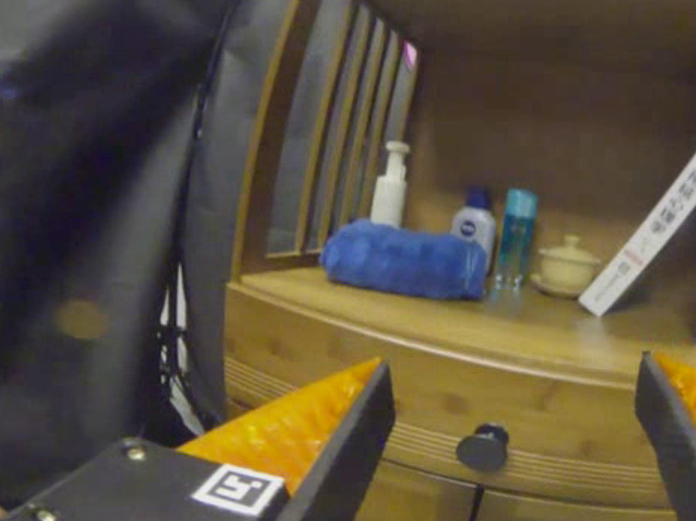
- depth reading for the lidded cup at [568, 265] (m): 0.538
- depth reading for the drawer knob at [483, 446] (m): 0.326
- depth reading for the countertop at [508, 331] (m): 0.418
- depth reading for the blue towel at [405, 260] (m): 0.493
